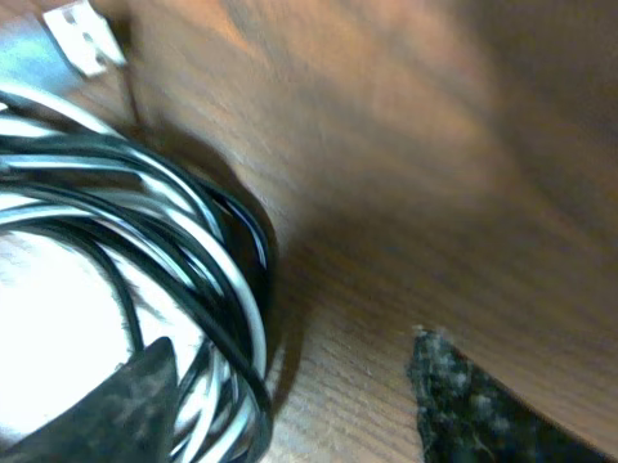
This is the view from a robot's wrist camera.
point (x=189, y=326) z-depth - 11.4cm.
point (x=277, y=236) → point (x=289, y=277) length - 1.2cm.
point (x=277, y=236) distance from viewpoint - 11.2cm.
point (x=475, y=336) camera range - 11.5cm.
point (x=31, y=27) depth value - 10.6cm.
